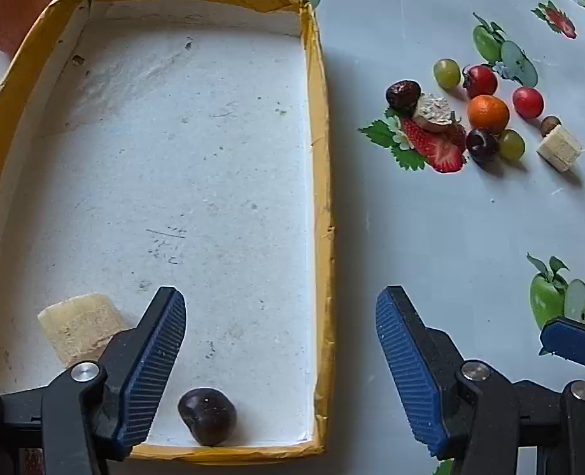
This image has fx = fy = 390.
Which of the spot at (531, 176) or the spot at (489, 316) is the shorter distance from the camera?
spot at (489, 316)
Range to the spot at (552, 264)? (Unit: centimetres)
25.2
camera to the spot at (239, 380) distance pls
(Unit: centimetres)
18.8
